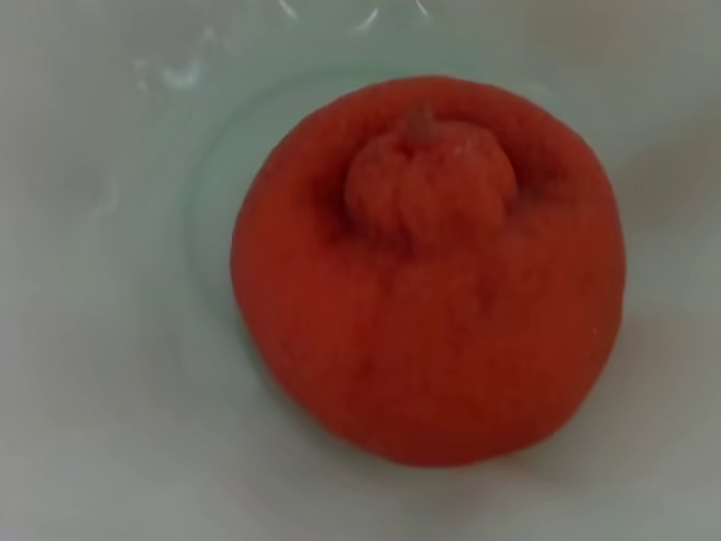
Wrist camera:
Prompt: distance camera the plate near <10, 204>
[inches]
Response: roughly 9.4 inches

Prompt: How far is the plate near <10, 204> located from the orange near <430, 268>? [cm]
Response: roughly 10.7 centimetres

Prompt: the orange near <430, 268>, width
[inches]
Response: roughly 3.2 inches

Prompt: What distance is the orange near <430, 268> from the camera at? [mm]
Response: roughly 190 millimetres

